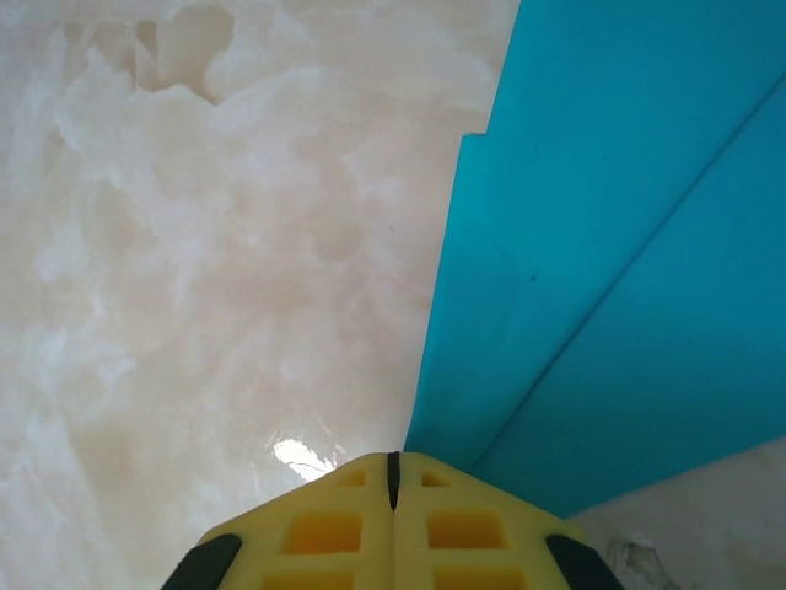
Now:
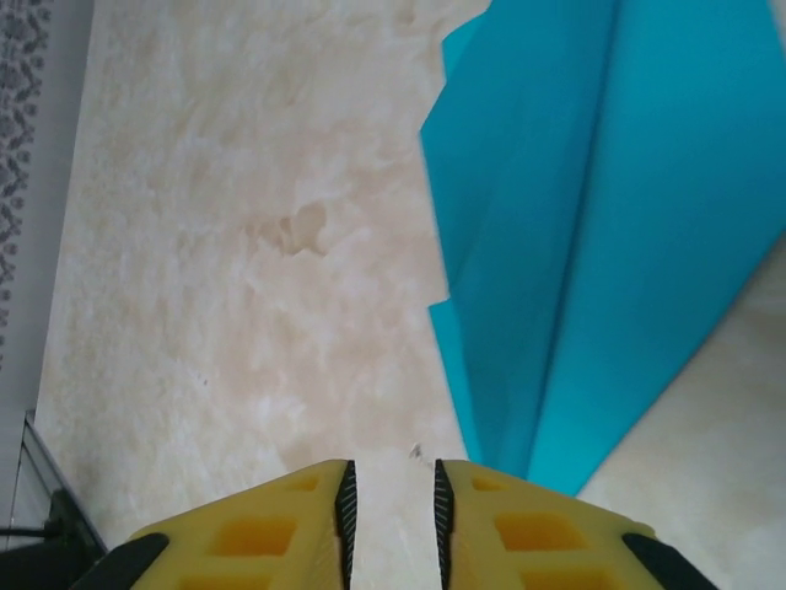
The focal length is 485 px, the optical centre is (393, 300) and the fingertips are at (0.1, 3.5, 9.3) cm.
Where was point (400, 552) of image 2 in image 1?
out of view
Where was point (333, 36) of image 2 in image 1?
out of view
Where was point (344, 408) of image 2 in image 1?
[211, 385]
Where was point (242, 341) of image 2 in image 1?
[28, 225]
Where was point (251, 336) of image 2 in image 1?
[46, 220]
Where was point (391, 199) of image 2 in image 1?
[375, 23]
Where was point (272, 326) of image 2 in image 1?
[90, 210]
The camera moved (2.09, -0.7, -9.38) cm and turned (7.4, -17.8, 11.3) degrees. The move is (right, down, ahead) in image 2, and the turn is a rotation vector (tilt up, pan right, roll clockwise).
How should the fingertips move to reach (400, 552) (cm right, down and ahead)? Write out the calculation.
Match in image 1: out of view, so can't triangulate
Depth by eye ≈ 18.7 cm
Right of the camera = (x − centre x) × depth / focal length = (400 − 393) × 18.7 / 485 = 0.3 cm
Down from the camera = (y − centre y) × depth / focal length = (552 − 300) × 18.7 / 485 = 9.7 cm
Offset = (right, down, depth) − fingertips = (0.3, 9.7, 18.7) − (0.1, 3.5, 9.3) = (0.2, 6.2, 9.4) cm
Between the fingers? no
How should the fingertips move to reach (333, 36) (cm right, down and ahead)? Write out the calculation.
Match in image 1: out of view, so can't triangulate
Depth by eye ≈ 24.6 cm
Right of the camera = (x − centre x) × depth / focal length = (333 − 393) × 24.6 / 485 = -3.0 cm
Down from the camera = (y − centre y) × depth / focal length = (36 − 300) × 24.6 / 485 = -13.4 cm
Offset = (right, down, depth) − fingertips = (-3.0, -13.4, 24.6) − (0.1, 3.5, 9.3) = (-3.1, -16.9, 15.3) cm
Between the fingers? no
